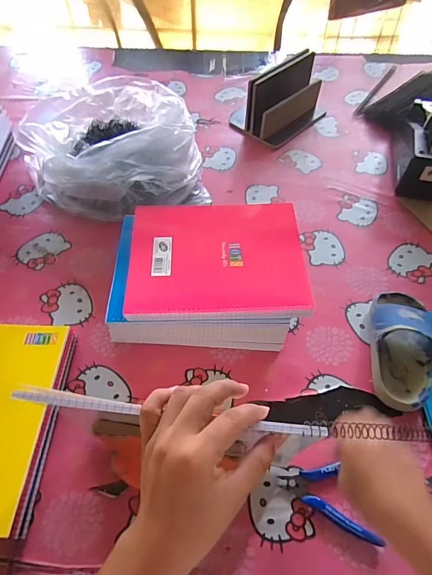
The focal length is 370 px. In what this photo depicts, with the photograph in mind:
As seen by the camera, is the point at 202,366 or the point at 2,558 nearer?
the point at 2,558

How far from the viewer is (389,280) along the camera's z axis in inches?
24.51

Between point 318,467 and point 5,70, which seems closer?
point 318,467

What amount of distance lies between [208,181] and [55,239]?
0.308 meters

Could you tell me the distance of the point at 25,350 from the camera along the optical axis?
1.749 ft

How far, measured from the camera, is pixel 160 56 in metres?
1.185

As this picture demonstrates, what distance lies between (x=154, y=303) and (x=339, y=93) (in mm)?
794

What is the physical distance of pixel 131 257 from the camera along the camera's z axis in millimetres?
539

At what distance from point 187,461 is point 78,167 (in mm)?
537

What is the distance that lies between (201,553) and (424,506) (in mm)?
194

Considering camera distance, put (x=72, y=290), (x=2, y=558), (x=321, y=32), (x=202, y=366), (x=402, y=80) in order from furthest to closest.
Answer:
(x=321, y=32), (x=402, y=80), (x=72, y=290), (x=202, y=366), (x=2, y=558)

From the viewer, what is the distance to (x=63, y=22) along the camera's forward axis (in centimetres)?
174.0

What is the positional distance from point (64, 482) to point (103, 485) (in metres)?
0.049

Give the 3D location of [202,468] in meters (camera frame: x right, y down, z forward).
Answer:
(-0.009, 0.118, 0.243)

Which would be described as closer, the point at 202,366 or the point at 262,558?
the point at 262,558

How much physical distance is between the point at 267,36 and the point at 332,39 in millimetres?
288

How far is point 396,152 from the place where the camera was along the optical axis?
0.801 meters

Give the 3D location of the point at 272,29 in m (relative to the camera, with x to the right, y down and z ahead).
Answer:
(0.228, -1.043, 1.511)

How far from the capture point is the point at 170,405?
282mm

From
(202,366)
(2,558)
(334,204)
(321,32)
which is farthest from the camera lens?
(321,32)

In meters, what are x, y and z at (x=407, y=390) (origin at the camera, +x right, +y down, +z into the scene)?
(0.255, 0.138, 0.498)

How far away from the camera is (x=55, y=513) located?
16.98 inches

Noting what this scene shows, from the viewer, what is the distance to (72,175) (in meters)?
0.633
